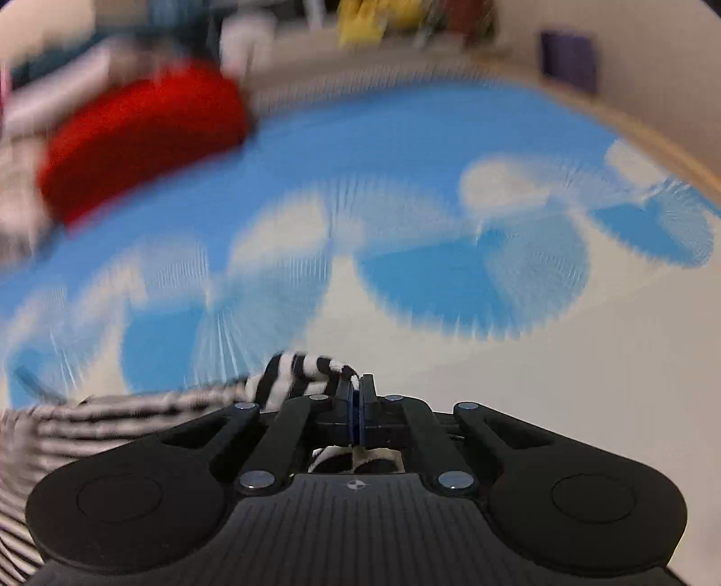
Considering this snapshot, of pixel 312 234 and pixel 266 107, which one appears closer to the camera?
pixel 312 234

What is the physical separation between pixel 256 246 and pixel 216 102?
44.9cm

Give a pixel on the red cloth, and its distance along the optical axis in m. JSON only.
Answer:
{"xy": [144, 135], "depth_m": 0.542}

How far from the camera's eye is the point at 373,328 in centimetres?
27.8

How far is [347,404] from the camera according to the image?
0.103 m

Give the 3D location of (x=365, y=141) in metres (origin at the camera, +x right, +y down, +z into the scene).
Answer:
(0.013, -0.298, 0.575)

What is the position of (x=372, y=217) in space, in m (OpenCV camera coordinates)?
(0.017, -0.101, 0.391)

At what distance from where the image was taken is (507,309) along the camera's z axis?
0.264m

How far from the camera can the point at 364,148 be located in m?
0.552

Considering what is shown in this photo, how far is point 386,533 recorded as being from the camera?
0.143 ft

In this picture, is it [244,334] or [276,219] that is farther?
[276,219]

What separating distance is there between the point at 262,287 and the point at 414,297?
15.8cm

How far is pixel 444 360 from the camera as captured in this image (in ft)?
0.800

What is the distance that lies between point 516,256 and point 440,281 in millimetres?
85

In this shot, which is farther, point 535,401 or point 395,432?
point 535,401

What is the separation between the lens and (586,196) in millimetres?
356

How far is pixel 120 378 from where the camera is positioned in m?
0.290

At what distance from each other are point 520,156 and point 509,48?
3.014 ft
